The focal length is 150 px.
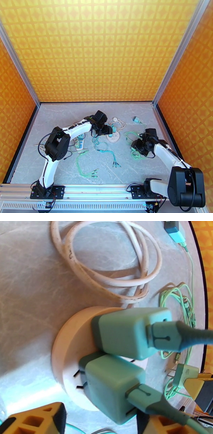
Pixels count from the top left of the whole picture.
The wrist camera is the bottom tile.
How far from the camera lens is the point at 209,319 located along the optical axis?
444mm

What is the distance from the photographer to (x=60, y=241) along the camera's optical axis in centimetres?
11.0

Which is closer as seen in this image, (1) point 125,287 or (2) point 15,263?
(2) point 15,263

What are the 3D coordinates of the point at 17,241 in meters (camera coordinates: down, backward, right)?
(-0.074, -0.089, -0.073)

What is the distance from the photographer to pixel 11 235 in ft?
0.275

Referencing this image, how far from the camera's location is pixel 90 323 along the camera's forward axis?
10.9 centimetres

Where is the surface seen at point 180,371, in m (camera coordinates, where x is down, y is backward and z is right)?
(0.073, -0.223, 0.128)

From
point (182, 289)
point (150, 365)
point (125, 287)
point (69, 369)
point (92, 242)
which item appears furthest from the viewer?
point (182, 289)

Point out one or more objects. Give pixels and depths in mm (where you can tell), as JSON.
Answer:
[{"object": "light green plug", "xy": [184, 374], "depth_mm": 217}, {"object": "round white socket", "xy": [69, 354], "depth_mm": 102}, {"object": "coiled white cord", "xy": [107, 266]}]

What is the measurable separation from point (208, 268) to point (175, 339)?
1.650 ft

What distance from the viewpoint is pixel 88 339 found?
10.9 cm

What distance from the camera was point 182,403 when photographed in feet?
1.254

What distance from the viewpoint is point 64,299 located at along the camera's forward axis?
0.125 m

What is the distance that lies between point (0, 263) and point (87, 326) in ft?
0.295

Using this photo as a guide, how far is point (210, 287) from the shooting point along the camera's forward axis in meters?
0.405

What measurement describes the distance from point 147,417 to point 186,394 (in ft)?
1.394

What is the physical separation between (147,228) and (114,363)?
8.17 inches

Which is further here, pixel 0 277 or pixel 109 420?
pixel 109 420
